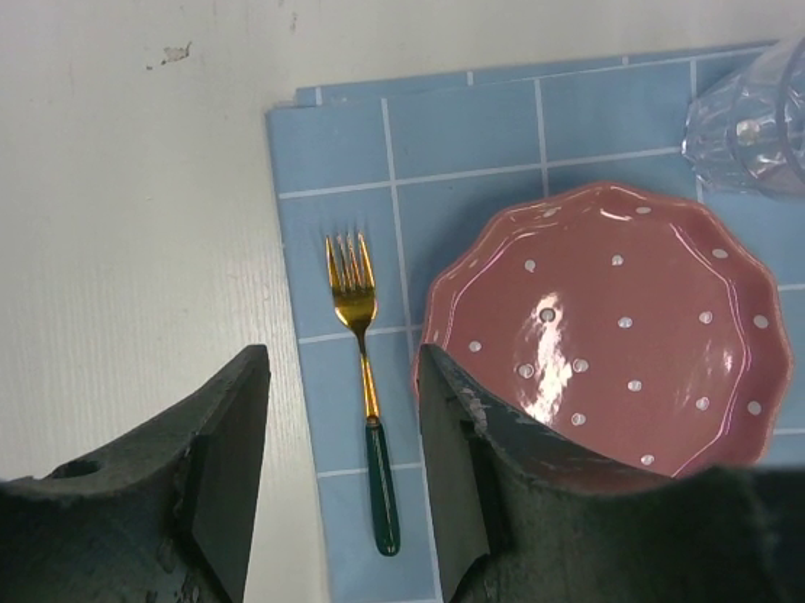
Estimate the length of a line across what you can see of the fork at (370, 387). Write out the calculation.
Real size ≈ 18.5 cm
Opposite edges: (344, 236), (399, 548)
Size in pixels = √((399 - 344)² + (548 - 236)²) = 317 px
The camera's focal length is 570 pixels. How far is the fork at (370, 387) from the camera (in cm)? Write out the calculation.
Depth = focal length · real size / size in pixels = 570 · 18.5 / 317 = 33.3 cm
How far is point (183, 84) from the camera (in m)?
0.312
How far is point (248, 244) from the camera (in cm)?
32.0
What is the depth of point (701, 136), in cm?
28.2
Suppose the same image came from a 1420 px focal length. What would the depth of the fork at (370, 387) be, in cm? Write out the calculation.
Depth = focal length · real size / size in pixels = 1420 · 18.5 / 317 = 82.9 cm
